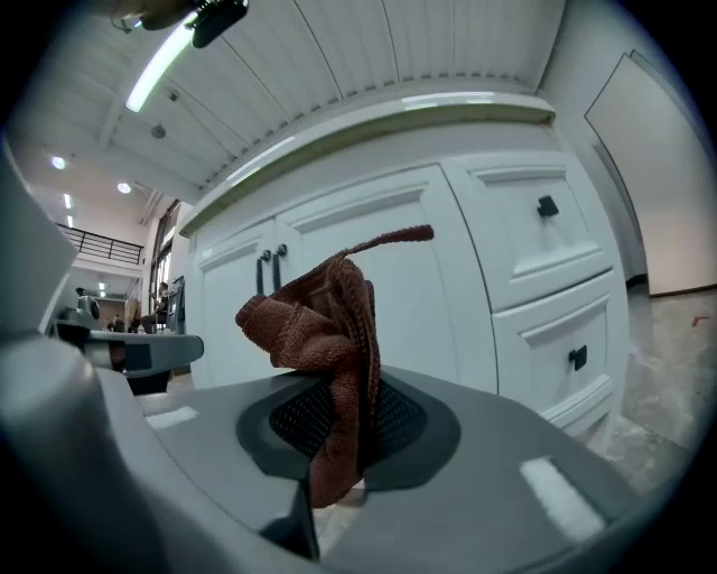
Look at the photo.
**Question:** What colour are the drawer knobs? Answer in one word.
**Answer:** Black

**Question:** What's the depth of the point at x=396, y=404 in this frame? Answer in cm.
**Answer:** 6.8

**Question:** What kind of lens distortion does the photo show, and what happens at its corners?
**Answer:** Fisheye distortion, with dark corners

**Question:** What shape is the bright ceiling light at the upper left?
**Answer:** A long, thin strip

